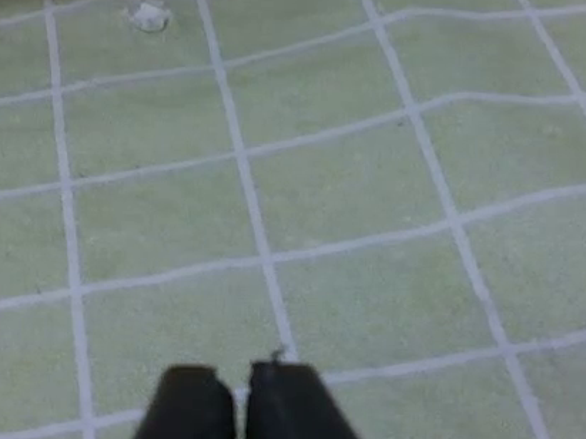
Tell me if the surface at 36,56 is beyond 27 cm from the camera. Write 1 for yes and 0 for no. 1
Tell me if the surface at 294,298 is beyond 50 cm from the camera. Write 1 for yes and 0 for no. 0
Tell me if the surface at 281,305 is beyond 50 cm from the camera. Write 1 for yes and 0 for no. 0
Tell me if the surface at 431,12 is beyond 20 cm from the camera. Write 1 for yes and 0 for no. 1
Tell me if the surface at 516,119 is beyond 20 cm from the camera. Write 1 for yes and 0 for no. 1
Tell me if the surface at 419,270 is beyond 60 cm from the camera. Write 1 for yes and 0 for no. 0
